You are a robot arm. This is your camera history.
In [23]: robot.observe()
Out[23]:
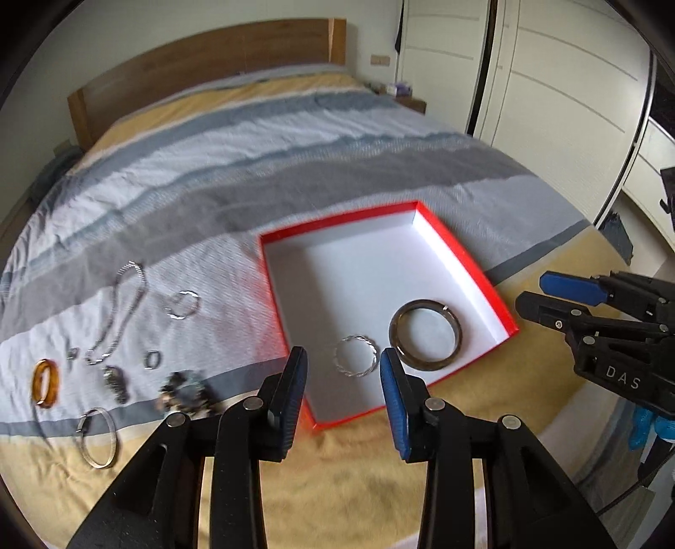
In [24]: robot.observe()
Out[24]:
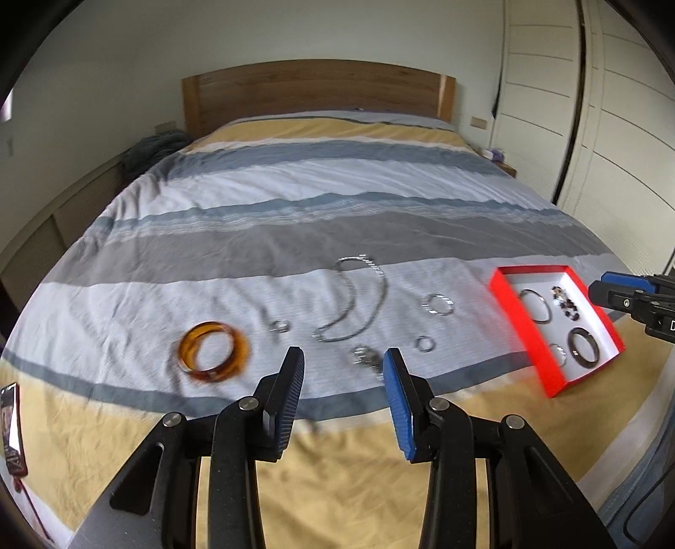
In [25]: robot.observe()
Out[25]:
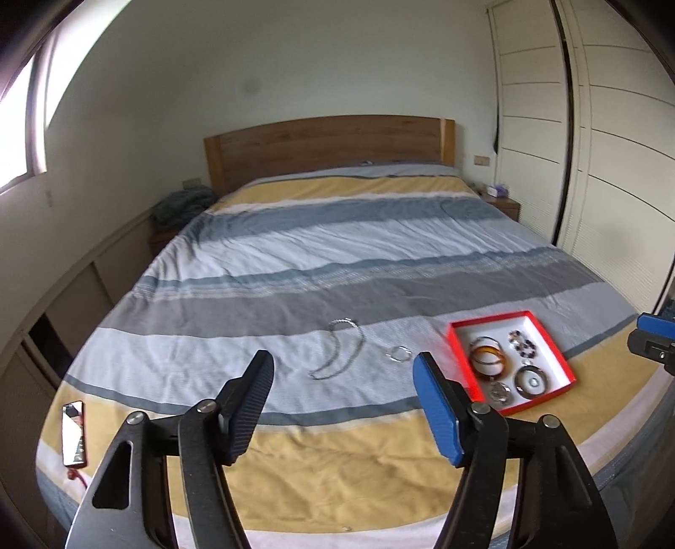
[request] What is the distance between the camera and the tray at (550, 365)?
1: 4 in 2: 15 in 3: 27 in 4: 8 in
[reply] 2
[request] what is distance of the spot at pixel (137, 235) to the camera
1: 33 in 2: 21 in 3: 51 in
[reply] 3
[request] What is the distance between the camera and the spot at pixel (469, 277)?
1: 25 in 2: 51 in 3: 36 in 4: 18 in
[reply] 1
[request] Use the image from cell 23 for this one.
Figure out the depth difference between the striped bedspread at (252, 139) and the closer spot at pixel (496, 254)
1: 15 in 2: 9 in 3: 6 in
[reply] 2
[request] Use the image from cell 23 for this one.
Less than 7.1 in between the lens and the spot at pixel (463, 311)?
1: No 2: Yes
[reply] 1
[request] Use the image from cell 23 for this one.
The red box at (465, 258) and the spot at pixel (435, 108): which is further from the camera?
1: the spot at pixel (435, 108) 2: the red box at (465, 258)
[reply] 1
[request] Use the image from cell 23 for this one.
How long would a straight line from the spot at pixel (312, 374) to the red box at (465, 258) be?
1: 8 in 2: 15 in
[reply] 1
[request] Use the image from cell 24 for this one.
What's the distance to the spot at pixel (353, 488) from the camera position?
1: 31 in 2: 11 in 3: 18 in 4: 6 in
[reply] 4
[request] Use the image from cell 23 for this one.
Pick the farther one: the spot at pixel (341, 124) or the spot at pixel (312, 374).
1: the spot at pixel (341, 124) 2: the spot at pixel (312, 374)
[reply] 1
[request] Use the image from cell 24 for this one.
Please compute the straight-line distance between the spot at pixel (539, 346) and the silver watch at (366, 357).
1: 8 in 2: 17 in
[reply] 1
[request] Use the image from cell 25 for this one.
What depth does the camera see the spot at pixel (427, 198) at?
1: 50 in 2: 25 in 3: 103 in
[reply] 1
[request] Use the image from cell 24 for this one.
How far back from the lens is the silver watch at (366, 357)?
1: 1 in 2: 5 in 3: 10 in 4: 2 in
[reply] 3
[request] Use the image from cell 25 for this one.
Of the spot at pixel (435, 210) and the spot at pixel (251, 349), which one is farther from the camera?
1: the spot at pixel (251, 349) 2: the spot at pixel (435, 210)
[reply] 2
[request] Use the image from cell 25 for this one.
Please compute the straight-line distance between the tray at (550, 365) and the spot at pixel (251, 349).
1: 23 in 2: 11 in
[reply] 1
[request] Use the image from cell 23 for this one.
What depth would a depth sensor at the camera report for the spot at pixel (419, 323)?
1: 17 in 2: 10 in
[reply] 2
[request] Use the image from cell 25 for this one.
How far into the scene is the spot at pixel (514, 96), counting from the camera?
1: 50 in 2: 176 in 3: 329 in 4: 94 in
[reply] 1
